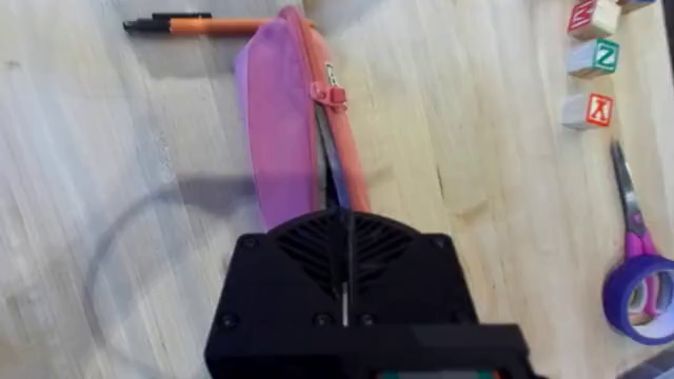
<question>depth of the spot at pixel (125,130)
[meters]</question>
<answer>0.299 metres</answer>
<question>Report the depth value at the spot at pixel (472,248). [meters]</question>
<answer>0.383 metres</answer>
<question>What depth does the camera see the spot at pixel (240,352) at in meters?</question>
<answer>0.110 metres</answer>
